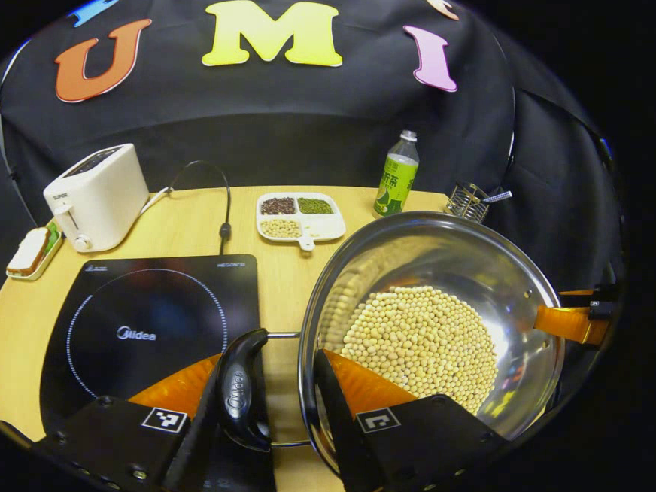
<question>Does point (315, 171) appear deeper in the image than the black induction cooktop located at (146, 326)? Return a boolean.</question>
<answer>true</answer>
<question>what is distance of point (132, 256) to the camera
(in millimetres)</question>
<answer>296mm</answer>
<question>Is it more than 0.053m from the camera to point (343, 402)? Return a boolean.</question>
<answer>true</answer>
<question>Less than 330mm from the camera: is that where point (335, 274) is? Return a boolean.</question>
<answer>true</answer>
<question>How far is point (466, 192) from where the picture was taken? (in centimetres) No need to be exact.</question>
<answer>46cm</answer>
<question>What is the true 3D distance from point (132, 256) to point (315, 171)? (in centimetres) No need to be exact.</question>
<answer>48cm</answer>
